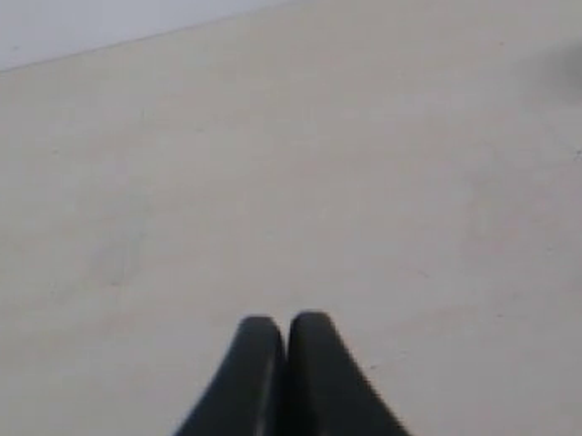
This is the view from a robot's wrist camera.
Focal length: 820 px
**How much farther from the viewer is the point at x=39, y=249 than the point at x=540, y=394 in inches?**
5.9 inches

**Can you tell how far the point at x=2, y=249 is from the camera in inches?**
18.8 inches

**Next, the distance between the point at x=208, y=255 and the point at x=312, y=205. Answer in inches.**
2.4 inches

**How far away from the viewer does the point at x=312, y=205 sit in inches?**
17.6 inches

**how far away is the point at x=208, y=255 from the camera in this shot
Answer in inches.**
17.1 inches

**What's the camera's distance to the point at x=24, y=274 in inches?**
17.9 inches

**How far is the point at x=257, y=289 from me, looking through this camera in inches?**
15.9 inches

